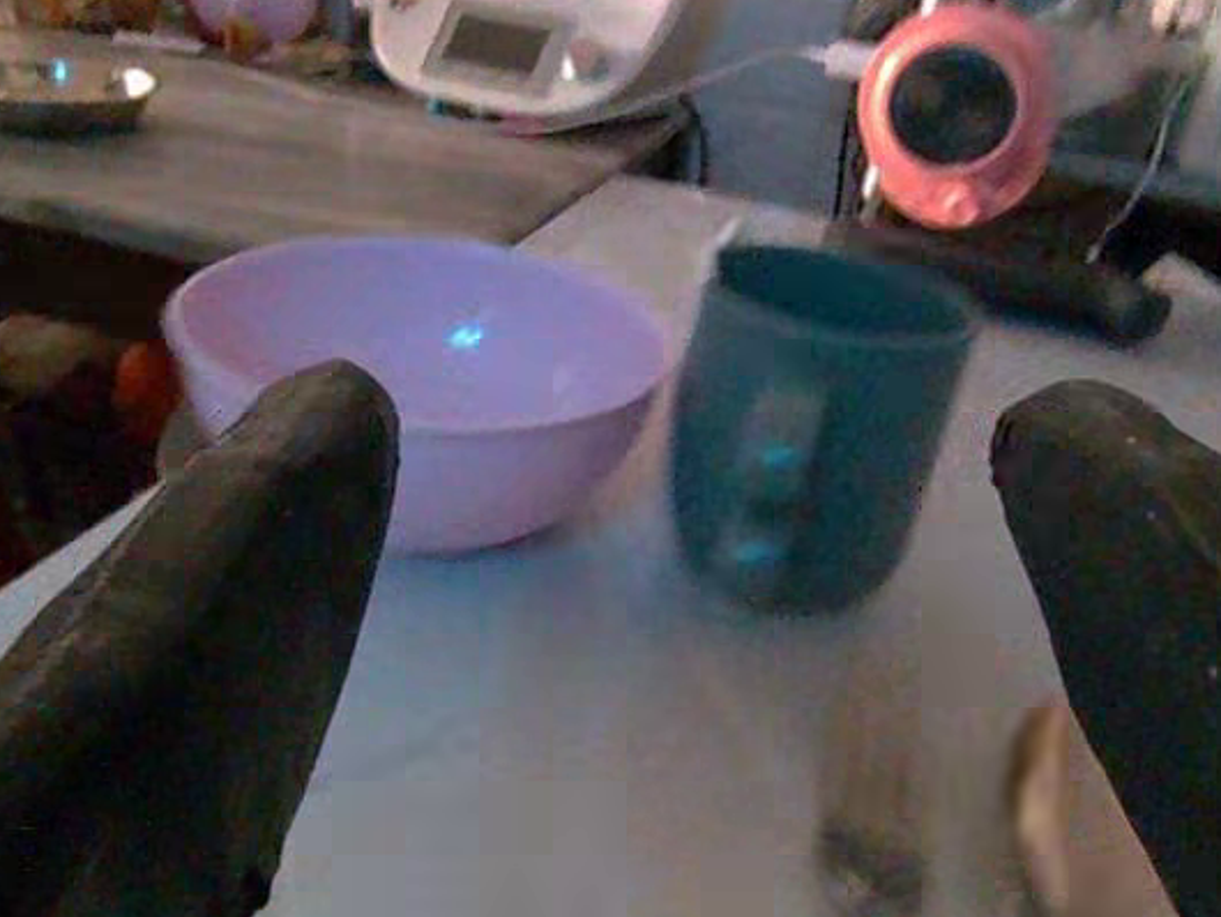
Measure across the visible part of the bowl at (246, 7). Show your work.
True size ≈ 12.1 cm
Edge pixels: (189, 5), (313, 10)
Apparent size = √((313 - 189)² + (10 - 5)²) = 124 px
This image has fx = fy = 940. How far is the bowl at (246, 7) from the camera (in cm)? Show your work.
Distance = focal length × true size / apparent size = 940 × 12.1 / 124 = 91.7 cm
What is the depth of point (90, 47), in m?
0.863
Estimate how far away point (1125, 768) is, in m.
0.079
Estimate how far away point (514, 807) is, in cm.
18.9
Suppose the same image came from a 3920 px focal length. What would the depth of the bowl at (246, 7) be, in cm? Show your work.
Distance = focal length × true size / apparent size = 3920 × 12.1 / 124 = 382.5 cm
